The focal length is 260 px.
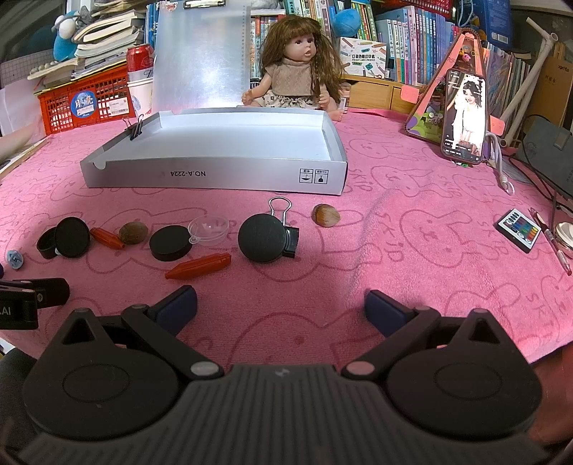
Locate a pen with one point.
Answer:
(553,243)

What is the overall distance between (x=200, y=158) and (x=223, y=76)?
15.41 inches

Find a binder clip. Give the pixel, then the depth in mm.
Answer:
(290, 243), 185 mm

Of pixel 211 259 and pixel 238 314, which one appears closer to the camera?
pixel 238 314

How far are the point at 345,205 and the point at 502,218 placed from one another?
0.215 m

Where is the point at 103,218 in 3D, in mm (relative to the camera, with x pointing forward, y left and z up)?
(219, 176, 9)

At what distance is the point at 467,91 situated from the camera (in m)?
0.341

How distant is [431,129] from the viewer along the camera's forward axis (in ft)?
1.446

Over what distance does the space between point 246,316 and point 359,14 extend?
695mm

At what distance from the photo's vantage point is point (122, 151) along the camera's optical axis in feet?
1.067

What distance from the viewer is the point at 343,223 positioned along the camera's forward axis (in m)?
0.227

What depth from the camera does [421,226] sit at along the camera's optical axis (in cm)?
22.9

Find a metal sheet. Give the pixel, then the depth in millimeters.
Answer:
(201,60), 500 millimeters

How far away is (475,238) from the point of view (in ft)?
0.708

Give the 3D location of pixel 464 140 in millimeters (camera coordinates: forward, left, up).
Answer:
(361, -309, 148)

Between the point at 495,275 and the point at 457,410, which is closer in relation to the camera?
the point at 457,410

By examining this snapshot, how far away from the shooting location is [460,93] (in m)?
0.348

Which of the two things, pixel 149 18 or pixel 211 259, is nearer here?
pixel 211 259

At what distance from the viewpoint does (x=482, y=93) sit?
1.074 feet

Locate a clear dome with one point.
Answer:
(210, 227)

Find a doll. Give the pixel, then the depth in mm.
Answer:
[299, 72], 494 mm

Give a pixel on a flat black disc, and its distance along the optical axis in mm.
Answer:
[170,244], 186 mm
